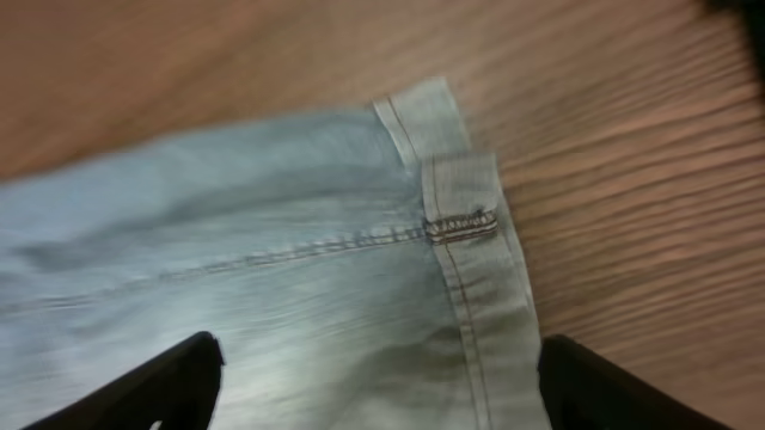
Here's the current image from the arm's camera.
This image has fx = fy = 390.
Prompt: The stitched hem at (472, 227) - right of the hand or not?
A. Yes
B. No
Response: A

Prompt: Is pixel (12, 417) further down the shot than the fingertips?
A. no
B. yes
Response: B

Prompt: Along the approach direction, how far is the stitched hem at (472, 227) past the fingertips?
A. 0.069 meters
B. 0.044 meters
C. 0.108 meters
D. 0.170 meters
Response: C

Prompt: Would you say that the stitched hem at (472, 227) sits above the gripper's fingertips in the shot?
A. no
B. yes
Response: B

